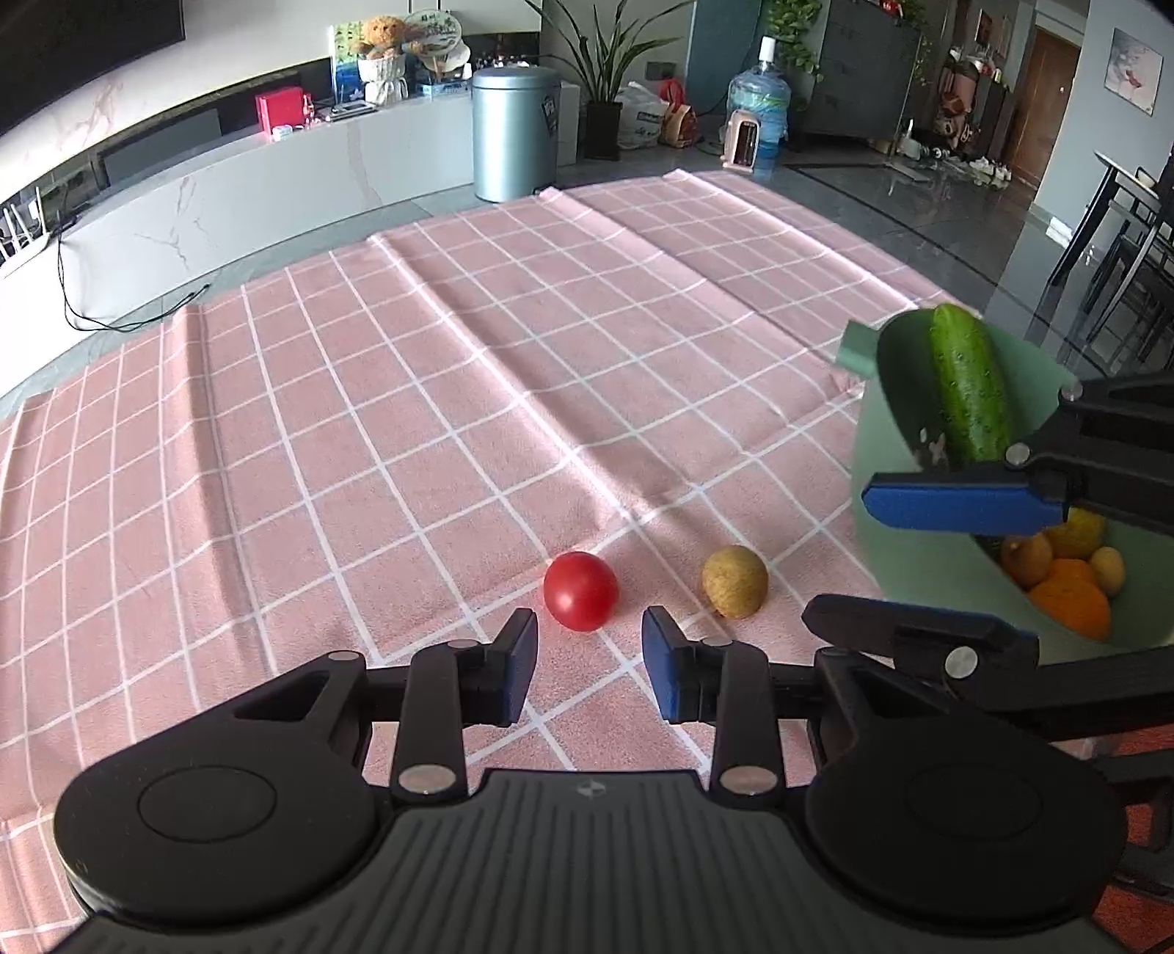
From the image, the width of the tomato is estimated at 2.8cm.
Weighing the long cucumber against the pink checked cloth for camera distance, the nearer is the long cucumber.
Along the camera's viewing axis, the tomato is 18.8cm out.
